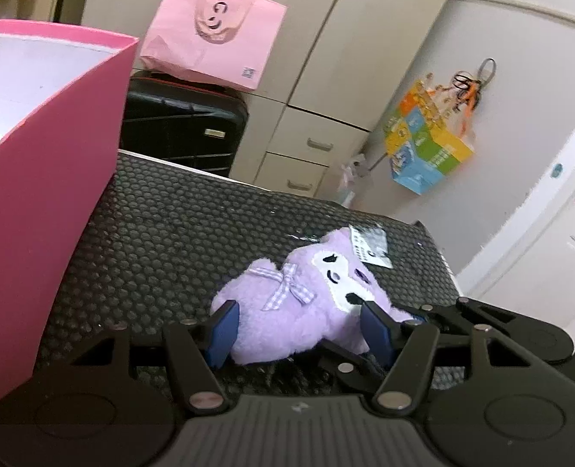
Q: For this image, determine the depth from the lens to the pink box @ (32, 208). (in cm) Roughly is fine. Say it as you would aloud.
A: Ten centimetres.
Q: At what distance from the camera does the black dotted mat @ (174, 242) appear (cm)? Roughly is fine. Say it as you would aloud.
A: Twenty-one centimetres.
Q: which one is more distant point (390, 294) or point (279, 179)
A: Point (279, 179).
